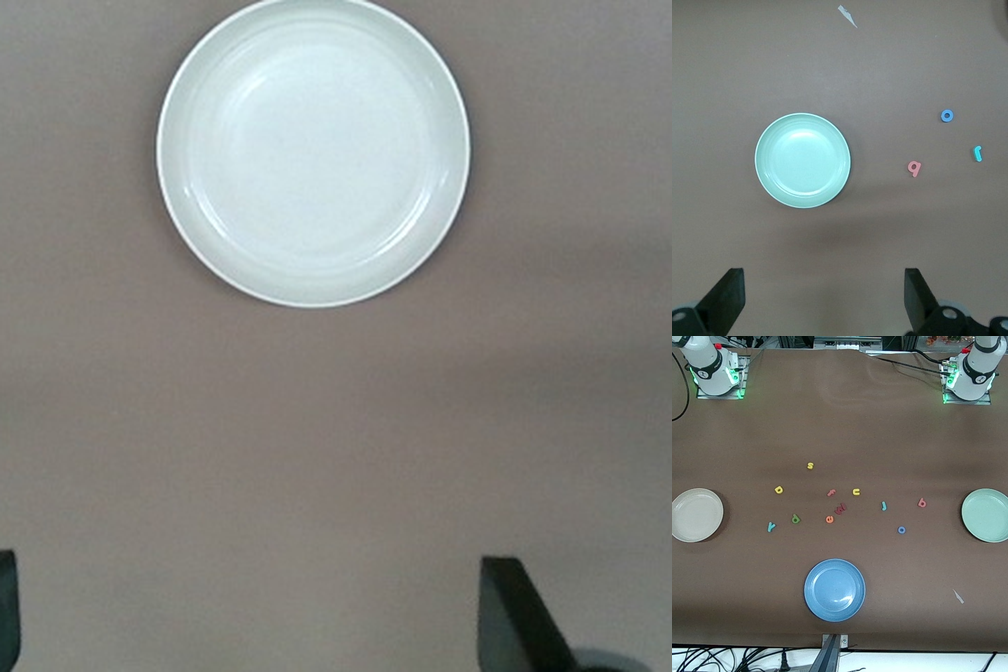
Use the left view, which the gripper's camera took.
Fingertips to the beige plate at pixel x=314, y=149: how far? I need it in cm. Around 38.6 centimetres
